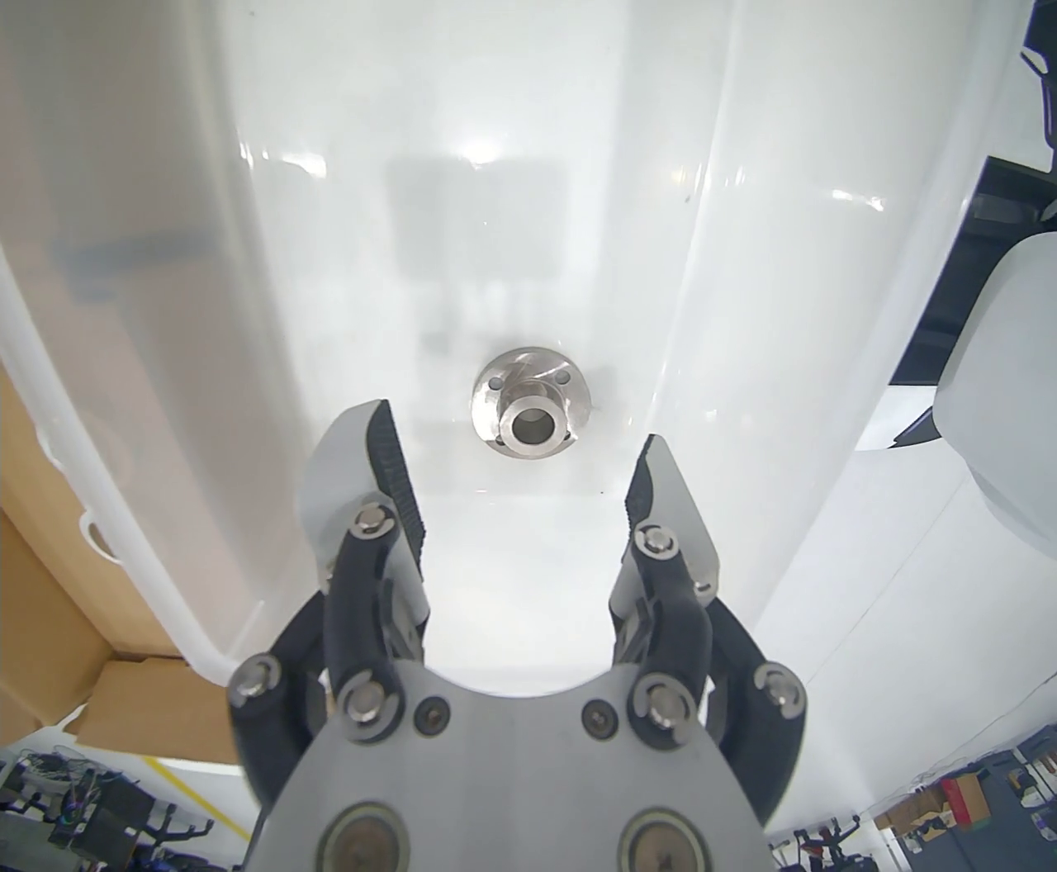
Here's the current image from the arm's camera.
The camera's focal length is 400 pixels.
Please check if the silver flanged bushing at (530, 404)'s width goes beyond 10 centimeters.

no

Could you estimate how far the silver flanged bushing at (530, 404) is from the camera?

16.8 centimeters

